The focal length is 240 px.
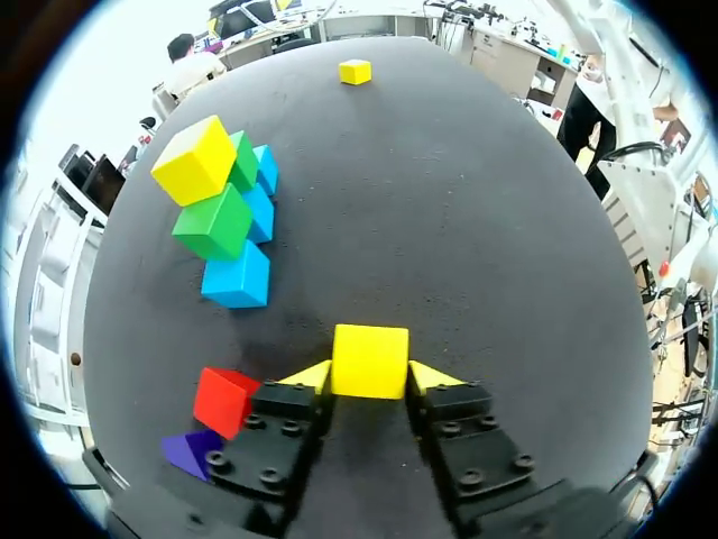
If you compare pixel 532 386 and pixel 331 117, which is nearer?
pixel 532 386

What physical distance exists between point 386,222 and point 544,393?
154 millimetres

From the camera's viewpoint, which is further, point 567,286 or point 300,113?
point 300,113

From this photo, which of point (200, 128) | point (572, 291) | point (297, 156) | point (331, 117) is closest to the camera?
point (200, 128)

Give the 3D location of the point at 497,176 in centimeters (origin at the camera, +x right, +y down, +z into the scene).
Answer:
(10.8, -8.3, 16.7)

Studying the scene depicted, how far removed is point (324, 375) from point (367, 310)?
5.0 centimetres

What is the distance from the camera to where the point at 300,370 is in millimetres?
119

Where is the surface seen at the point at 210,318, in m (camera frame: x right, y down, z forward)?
(-0.108, 0.029, 0.132)

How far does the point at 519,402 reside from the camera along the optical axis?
0.10 m

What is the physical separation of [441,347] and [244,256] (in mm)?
117

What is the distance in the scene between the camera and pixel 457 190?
0.16 m

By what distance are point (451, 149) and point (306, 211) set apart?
13.6 cm

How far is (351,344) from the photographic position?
10.1 centimetres

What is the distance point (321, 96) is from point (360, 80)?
0.191 feet

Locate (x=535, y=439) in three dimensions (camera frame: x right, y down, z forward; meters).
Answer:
(0.103, 0.103, 0.092)

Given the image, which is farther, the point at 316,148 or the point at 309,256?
the point at 316,148

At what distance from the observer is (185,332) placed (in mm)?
128

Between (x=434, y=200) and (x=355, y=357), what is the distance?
0.12 meters

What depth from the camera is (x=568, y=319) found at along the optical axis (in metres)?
0.12

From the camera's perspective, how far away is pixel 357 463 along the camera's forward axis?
0.321 ft

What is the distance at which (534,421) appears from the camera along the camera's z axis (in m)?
0.10

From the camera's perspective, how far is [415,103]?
0.706 feet

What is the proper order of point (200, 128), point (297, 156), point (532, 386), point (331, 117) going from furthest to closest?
1. point (331, 117)
2. point (297, 156)
3. point (532, 386)
4. point (200, 128)
